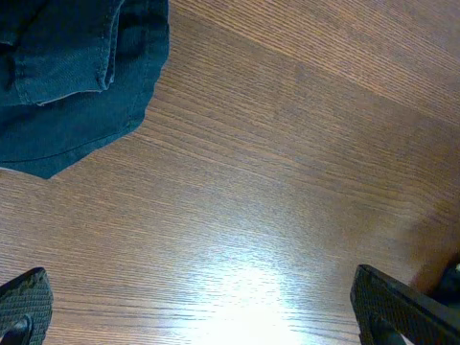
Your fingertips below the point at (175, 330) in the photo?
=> No.
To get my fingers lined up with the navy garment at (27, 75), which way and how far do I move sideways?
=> Left 7.1 cm.
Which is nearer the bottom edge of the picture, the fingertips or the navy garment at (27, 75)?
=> The fingertips.
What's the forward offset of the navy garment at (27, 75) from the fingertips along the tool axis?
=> 5.9 cm.
